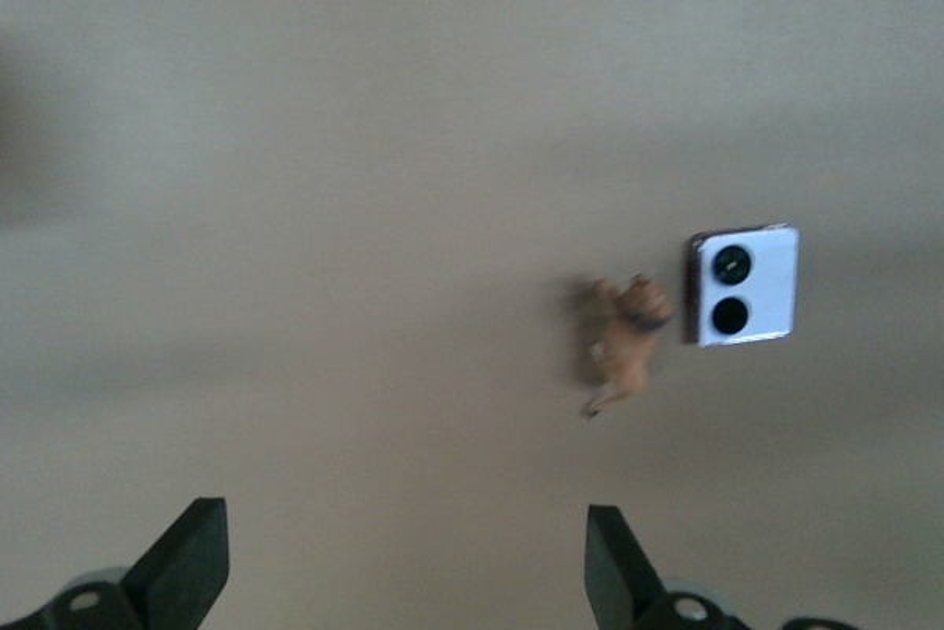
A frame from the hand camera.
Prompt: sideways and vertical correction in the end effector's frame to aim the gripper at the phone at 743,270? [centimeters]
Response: right 23.4 cm / up 6.6 cm

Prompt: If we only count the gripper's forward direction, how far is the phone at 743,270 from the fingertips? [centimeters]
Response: 30.0 cm

